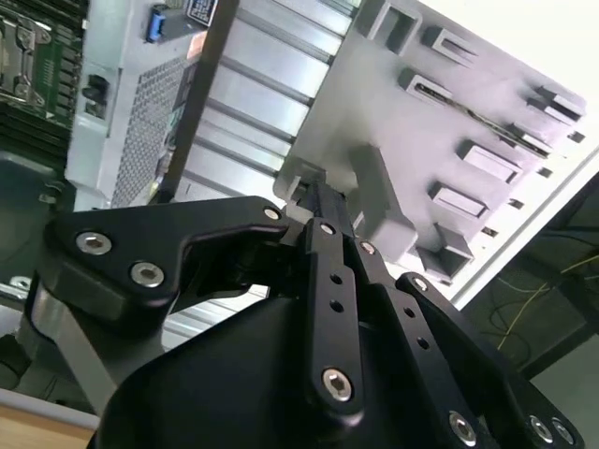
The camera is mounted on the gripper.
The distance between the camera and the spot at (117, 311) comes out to 6.8 centimeters.
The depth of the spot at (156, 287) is 7.2 centimeters.
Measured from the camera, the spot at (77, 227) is 7.5 centimeters away.
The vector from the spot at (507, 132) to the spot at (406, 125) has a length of 8.7 centimeters.
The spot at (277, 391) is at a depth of 6.7 centimeters.
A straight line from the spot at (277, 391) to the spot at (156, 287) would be 3.0 centimeters long.
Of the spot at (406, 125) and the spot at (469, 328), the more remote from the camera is the spot at (406, 125).
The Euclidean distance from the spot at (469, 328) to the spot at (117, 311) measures 9.4 centimeters.
